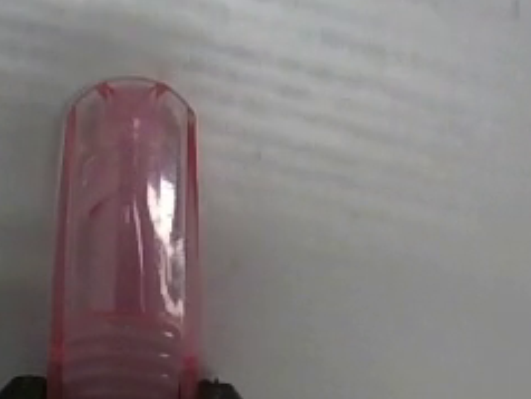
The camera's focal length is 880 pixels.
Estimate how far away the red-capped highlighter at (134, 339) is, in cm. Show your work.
Physical span ~ 2.3 cm
Endpoints: (52, 339), (197, 340)
Apparent span = sqrt((197 - 52)**2 + (340 - 339)**2) = 145 px
Depth = focal length * physical span / apparent span = 880 * 2.3 / 145 = 14.0 cm
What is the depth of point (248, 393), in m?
0.157
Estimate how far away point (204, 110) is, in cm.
14.5
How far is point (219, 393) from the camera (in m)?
0.135
